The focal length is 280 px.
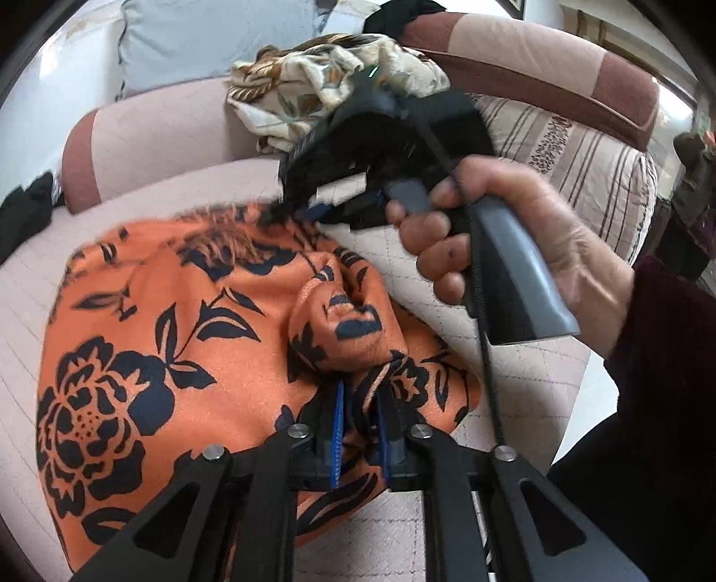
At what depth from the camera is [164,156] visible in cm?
38.1

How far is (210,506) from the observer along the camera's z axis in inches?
1.69

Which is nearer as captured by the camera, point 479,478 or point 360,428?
point 479,478

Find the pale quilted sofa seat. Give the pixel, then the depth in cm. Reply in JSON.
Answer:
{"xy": [441, 322], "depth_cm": 23.1}

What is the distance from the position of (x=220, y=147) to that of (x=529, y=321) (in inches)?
23.65

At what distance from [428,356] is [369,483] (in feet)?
0.23

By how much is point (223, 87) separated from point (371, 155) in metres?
0.56

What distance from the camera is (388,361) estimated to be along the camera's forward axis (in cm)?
10.4

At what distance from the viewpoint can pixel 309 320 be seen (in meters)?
0.10

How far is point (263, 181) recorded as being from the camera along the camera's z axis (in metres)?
0.38

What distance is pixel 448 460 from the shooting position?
61 mm

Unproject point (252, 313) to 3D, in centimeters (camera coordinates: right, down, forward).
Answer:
(-4.6, 0.3, 11.3)

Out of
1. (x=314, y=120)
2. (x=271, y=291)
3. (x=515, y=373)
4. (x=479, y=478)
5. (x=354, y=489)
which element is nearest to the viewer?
(x=479, y=478)

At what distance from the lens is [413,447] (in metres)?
0.07

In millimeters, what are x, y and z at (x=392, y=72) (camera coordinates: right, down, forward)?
(71, -490, 417)

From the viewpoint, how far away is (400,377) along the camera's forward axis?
12.2 centimetres

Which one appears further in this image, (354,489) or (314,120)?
(314,120)

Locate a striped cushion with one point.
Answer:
(577,151)

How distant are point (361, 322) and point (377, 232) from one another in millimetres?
239
